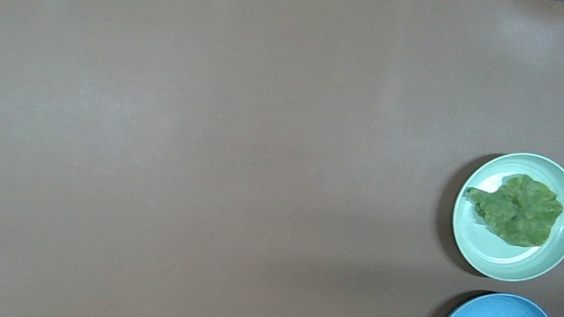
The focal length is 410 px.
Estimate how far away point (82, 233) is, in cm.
62.1
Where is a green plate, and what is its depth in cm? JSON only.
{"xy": [502, 261], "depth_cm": 63.5}
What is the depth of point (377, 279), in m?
0.638
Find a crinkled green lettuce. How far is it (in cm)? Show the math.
Position in the image: (520, 211)
Endpoints: (493, 231), (536, 181)
Size in the image = sqrt((536 - 493)^2 + (231 - 181)^2) = 66 px
Actual size: about 10.1 cm
Distance = focal length * actual size / size in the image = 410 * 10.1 / 66 = 62.7 cm
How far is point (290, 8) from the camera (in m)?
0.602
